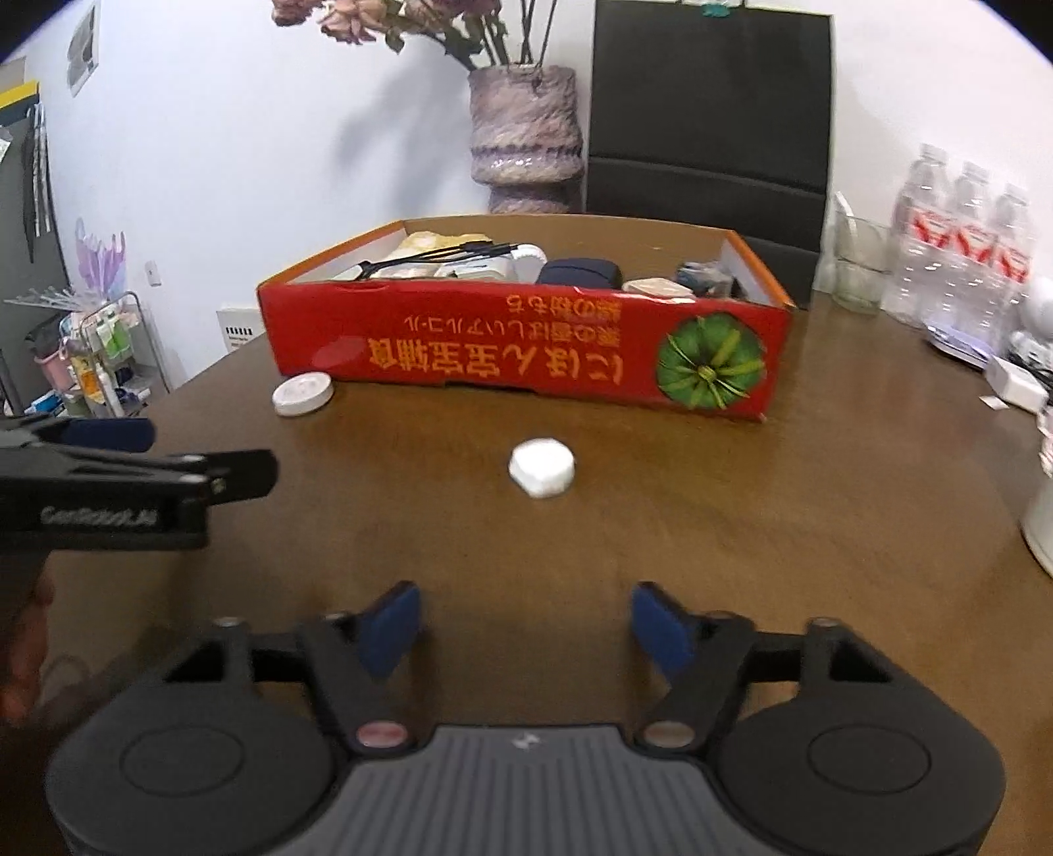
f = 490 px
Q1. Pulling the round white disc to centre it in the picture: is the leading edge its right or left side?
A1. Right

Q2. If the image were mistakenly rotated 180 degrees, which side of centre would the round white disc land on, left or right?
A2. Right

